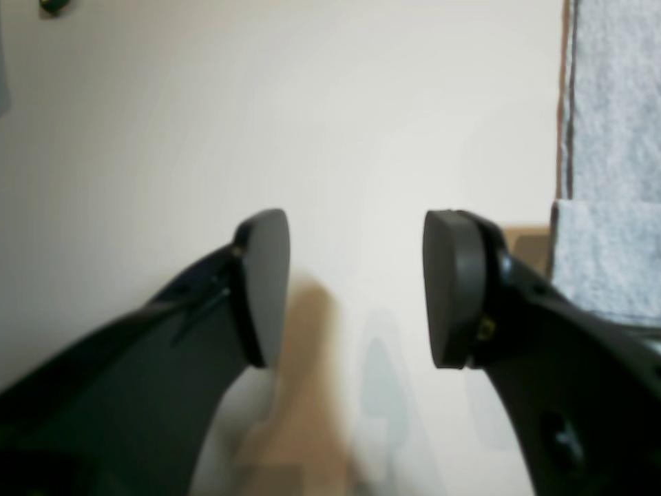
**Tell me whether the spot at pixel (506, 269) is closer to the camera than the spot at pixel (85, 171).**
Yes

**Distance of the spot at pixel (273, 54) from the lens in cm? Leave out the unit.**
27.4

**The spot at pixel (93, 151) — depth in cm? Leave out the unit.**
30.5

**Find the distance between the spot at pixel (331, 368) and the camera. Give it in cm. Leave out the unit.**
18.5

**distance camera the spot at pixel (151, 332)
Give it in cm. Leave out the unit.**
6.7

